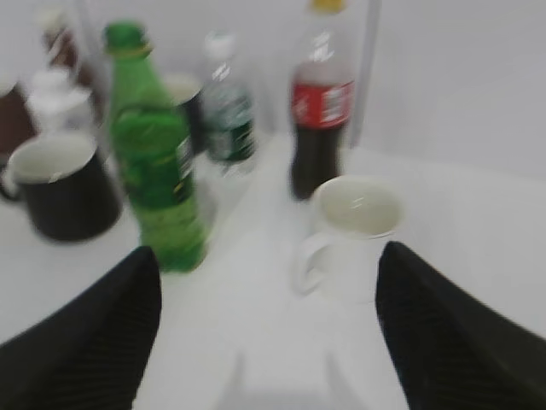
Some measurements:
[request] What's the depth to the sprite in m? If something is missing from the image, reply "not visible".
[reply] 0.304 meters.
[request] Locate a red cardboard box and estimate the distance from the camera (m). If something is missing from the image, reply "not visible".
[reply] not visible
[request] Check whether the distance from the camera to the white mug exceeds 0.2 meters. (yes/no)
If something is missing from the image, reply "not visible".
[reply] Yes.
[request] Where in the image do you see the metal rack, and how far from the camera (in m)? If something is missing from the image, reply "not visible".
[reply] not visible
